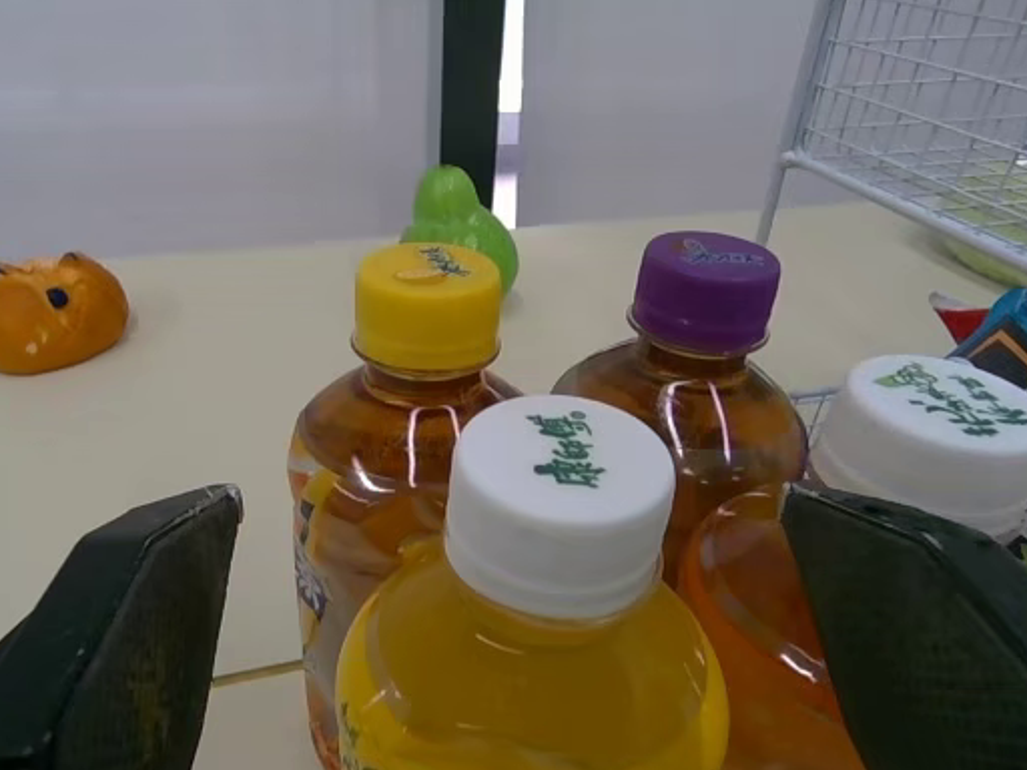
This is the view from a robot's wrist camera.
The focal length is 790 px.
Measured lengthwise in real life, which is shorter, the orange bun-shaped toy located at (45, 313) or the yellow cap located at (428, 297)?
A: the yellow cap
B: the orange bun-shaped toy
A
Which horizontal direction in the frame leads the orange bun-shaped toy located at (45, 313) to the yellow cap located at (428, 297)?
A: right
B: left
A
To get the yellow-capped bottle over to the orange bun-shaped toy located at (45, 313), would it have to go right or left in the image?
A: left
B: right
A
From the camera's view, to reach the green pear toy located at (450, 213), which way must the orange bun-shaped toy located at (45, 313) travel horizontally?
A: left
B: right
B
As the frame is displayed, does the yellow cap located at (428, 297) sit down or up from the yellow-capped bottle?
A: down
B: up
B
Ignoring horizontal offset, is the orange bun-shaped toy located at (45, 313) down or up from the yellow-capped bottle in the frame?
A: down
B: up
B
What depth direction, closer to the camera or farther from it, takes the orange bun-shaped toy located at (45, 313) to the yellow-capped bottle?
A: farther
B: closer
B
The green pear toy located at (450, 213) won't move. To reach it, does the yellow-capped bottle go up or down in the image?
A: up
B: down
A
